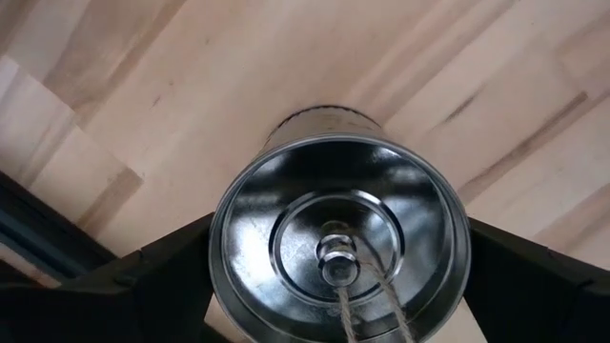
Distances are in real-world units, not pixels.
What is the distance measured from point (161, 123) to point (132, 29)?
4.8 cm

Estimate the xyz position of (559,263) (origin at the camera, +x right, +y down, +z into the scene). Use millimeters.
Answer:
(54, 19, 66)

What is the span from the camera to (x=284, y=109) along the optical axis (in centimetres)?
16.3

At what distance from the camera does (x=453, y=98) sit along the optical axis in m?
0.16

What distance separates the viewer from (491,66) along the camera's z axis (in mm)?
154

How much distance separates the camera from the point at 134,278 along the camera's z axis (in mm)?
62

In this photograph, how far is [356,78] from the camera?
0.16m

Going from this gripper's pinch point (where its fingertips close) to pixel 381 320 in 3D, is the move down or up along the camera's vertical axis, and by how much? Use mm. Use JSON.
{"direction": "down", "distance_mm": 26}

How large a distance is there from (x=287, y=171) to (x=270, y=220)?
0.01m

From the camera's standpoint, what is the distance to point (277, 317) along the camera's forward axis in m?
0.10

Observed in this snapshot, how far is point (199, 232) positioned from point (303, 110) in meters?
0.09

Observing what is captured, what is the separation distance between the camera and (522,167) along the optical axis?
17.0 cm

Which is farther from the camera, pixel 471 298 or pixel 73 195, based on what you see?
pixel 73 195

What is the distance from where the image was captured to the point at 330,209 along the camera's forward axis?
8.5 centimetres

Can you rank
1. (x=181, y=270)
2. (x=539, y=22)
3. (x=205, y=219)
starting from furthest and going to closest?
(x=539, y=22)
(x=205, y=219)
(x=181, y=270)

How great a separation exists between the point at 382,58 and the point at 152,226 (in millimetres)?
163

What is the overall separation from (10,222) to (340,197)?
191 millimetres

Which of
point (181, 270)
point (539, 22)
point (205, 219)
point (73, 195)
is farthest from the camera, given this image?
point (73, 195)

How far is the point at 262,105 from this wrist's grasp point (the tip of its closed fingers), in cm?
8.4

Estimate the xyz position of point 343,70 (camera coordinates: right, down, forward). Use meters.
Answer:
(0.018, -0.053, 0.157)

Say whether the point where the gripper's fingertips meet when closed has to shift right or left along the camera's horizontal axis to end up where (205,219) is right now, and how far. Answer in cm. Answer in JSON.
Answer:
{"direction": "left", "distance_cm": 4.2}

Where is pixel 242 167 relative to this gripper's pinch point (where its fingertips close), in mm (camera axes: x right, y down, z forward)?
(-47, -23, 64)

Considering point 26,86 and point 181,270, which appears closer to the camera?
point 181,270

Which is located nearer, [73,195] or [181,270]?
[181,270]

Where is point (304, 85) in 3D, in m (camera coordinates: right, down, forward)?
(-0.002, -0.046, 0.159)

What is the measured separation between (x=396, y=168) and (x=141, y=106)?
0.14 m

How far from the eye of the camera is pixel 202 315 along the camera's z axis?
0.09 meters
